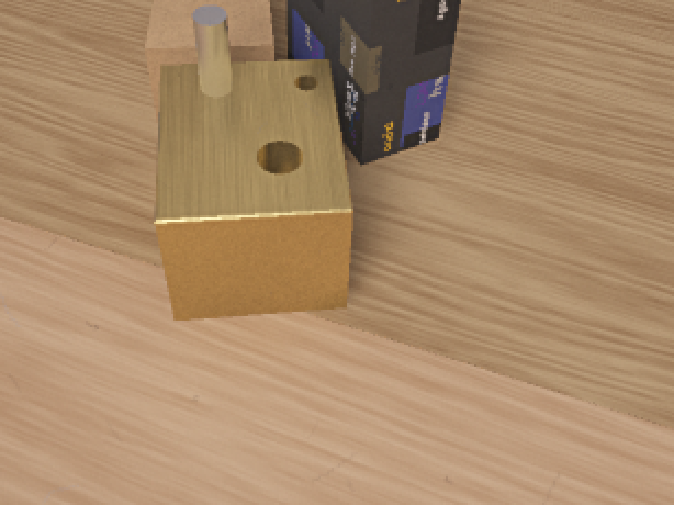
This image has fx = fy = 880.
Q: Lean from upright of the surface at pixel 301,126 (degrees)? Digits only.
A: 90
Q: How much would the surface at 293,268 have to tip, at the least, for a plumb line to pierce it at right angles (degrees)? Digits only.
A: 90
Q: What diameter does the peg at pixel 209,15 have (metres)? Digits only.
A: 0.01
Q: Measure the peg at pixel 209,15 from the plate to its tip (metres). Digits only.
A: 0.03
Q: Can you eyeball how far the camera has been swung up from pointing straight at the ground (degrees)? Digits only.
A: 38
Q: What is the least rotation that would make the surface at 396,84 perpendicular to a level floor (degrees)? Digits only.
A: 0
